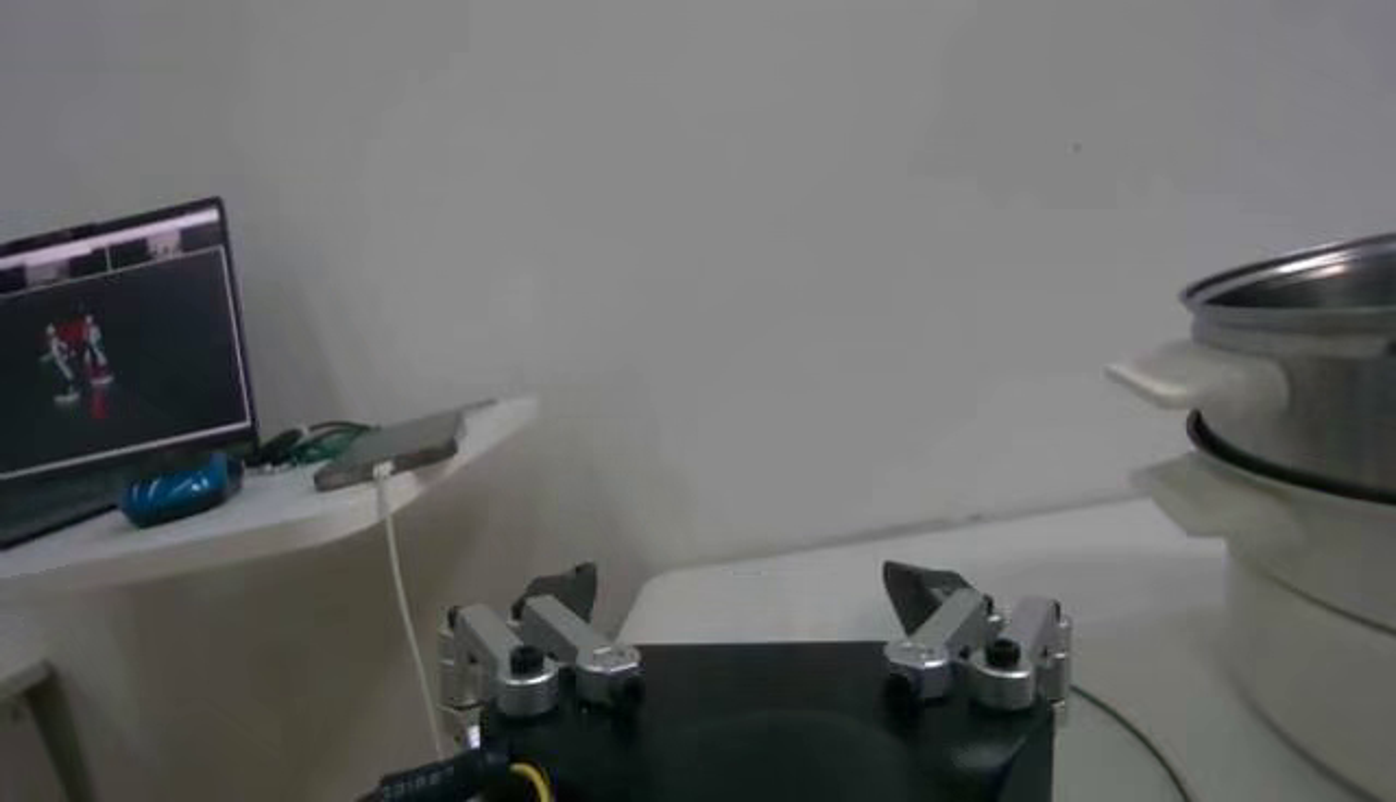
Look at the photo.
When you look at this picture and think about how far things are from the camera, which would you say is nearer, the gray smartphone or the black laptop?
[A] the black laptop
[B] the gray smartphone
B
